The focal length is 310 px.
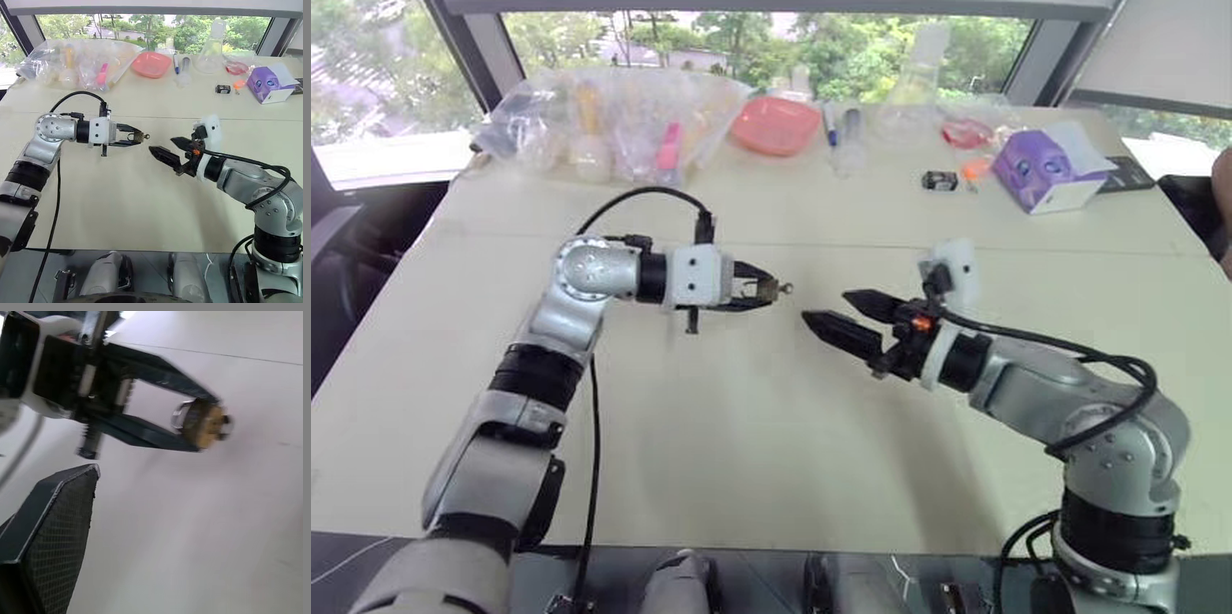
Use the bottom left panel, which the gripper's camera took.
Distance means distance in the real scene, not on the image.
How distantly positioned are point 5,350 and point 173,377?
0.081 metres

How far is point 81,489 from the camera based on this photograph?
0.277ft

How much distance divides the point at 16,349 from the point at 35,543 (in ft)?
0.350

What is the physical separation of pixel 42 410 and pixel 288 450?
0.172 metres

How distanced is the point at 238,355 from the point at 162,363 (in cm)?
23.3

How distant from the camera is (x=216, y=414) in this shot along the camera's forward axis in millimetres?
173

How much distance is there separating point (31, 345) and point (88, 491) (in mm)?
95

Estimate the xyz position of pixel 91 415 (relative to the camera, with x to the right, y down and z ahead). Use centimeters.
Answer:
(-3.6, -2.8, 18.8)

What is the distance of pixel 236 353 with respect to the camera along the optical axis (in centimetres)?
37.3

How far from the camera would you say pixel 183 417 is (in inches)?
6.96

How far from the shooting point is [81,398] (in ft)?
0.594

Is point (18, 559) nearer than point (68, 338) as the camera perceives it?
Yes

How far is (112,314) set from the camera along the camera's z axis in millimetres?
181

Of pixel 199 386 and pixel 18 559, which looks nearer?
pixel 18 559

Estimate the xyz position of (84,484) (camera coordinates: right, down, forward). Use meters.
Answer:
(-0.018, 0.006, 0.087)

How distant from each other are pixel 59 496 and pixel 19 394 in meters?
0.108

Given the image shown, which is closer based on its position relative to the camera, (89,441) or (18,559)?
(18,559)

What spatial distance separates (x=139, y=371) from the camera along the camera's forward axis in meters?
0.175

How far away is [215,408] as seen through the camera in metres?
0.171

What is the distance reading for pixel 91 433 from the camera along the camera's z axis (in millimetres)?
198

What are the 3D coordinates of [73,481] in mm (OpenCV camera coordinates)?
(-20, 5, 80)
